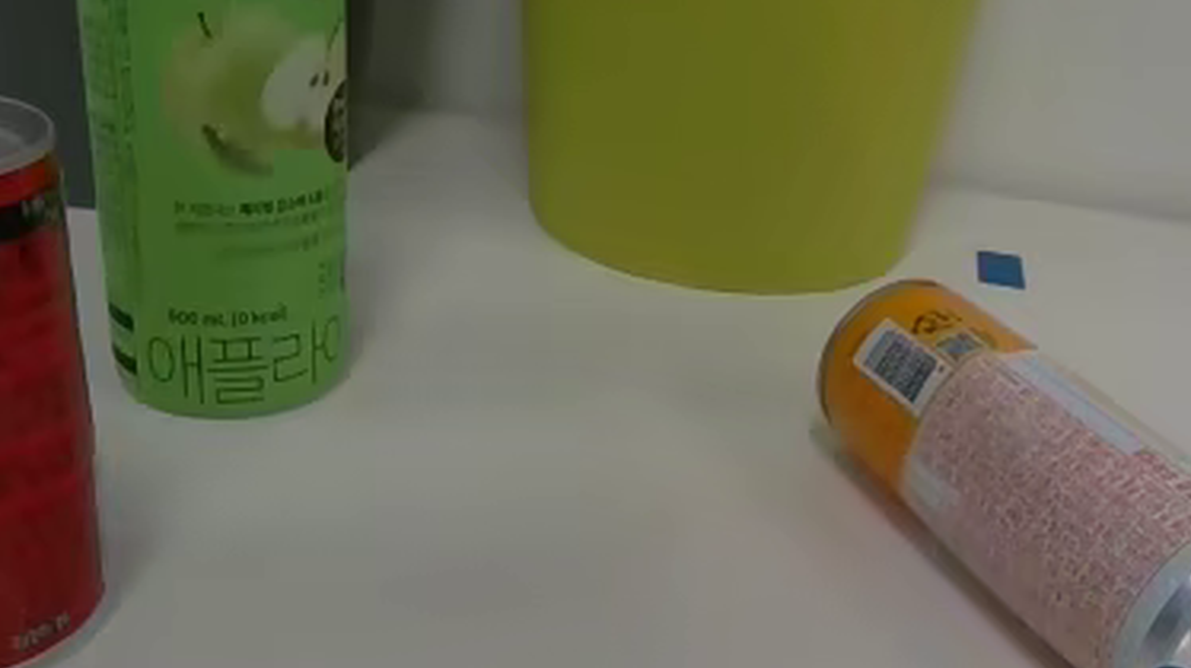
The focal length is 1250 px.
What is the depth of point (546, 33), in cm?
44.9
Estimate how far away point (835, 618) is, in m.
0.294
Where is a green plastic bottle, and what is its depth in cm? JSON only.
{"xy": [208, 135], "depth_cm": 30.0}
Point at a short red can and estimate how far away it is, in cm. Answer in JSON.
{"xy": [17, 418], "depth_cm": 22.1}
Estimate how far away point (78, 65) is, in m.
0.422
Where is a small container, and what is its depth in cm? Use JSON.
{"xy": [1055, 497], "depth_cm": 27.4}
